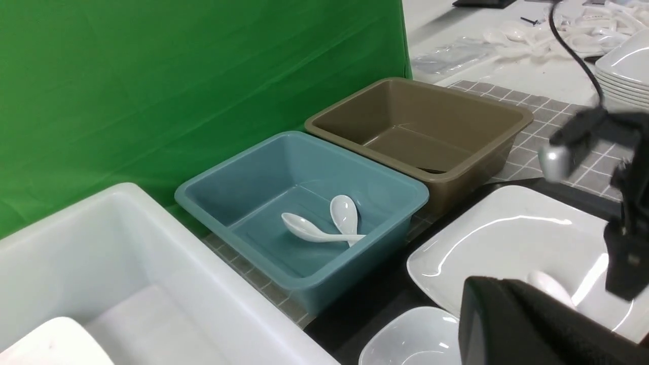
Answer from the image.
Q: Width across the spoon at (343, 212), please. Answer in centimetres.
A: roughly 4.0 cm
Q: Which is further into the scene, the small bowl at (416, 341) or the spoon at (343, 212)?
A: Looks like the spoon.
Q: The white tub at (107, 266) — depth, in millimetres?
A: That's 583 mm.
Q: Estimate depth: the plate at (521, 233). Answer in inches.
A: Roughly 23.1 in.
